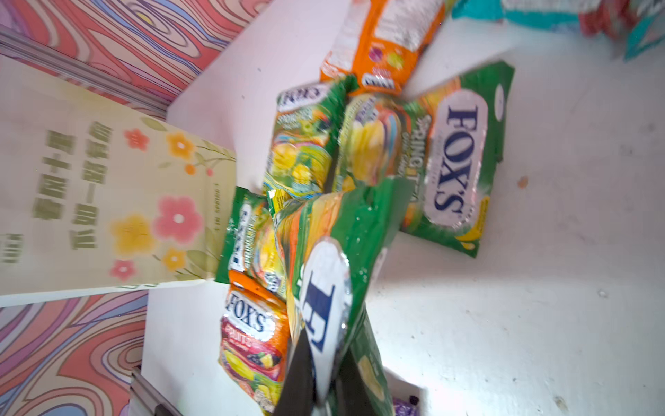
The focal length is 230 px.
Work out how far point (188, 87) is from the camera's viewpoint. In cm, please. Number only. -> 63.3
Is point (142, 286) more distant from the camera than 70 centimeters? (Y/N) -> N
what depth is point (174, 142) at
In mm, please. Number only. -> 324
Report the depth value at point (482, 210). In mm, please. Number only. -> 168
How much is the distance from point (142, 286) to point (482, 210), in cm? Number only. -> 34.5
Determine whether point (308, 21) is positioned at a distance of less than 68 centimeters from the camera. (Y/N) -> Y
